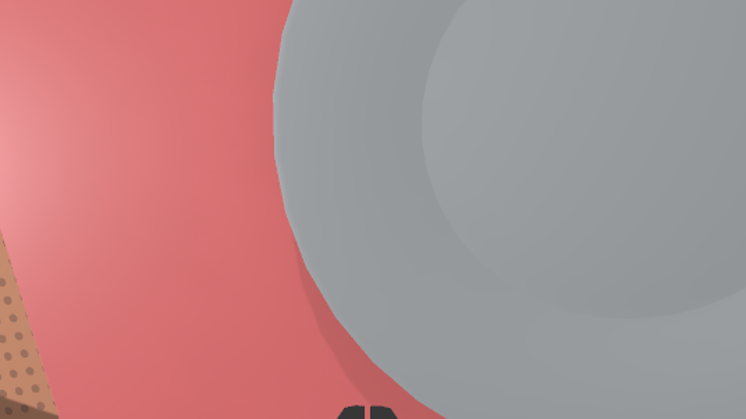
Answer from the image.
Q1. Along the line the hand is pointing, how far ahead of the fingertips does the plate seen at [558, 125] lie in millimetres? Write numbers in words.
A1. One hundred thirty-five millimetres.

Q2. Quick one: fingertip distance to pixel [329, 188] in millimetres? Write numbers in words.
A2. One hundred thirty-one millimetres.

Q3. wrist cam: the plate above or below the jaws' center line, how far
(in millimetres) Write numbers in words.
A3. Twelve millimetres up.

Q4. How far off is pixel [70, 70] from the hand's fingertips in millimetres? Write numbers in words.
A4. Two hundred thirteen millimetres.

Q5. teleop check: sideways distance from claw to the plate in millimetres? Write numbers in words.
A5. Seventy-four millimetres to the right.

